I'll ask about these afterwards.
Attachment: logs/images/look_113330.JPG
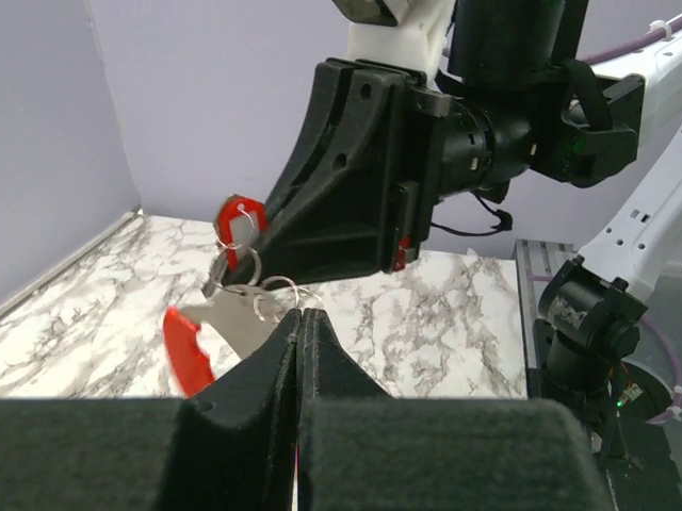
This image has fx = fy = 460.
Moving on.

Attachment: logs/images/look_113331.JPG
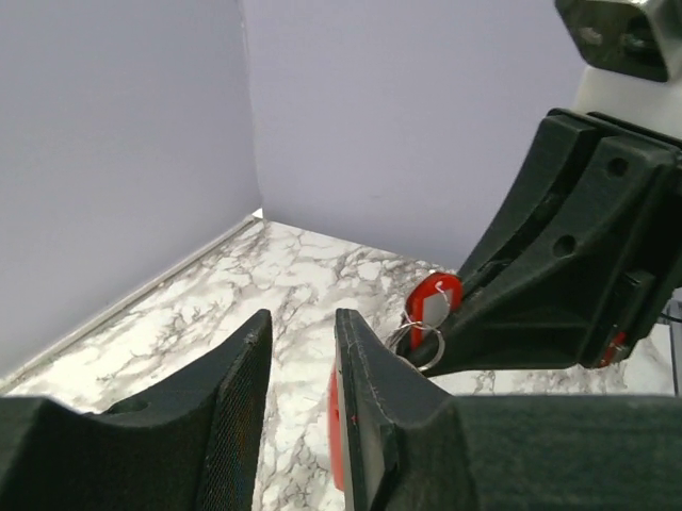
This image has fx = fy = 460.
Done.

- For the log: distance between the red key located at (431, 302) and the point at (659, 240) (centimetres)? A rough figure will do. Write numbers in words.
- nine centimetres
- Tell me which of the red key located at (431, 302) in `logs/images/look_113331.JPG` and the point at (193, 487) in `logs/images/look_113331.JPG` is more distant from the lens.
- the red key located at (431, 302) in `logs/images/look_113331.JPG`
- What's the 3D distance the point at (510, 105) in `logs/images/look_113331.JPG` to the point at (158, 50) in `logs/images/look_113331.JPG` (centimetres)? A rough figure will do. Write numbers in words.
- fifty-two centimetres
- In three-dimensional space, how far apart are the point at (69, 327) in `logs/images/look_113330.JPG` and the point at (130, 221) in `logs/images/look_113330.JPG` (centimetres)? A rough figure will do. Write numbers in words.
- thirty-two centimetres
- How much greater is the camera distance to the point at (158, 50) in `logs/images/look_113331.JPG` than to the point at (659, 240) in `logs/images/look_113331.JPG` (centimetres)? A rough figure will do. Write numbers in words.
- forty-eight centimetres
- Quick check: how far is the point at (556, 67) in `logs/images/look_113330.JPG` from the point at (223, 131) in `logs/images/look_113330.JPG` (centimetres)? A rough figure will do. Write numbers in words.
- sixty-six centimetres
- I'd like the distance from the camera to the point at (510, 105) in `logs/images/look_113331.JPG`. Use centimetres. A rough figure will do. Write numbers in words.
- sixty-seven centimetres
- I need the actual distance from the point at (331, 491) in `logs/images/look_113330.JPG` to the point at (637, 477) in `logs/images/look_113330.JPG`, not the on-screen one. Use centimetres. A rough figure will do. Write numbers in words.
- fifty-three centimetres
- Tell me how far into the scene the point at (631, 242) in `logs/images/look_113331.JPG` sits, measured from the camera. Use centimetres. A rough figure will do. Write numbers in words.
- eighteen centimetres
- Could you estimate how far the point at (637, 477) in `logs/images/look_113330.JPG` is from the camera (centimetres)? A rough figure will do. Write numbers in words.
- forty-three centimetres
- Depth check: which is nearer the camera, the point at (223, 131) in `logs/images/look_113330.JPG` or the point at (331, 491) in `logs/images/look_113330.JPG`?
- the point at (331, 491) in `logs/images/look_113330.JPG`
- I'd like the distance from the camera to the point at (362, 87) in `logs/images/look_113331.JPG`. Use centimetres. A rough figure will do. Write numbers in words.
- seventy-seven centimetres
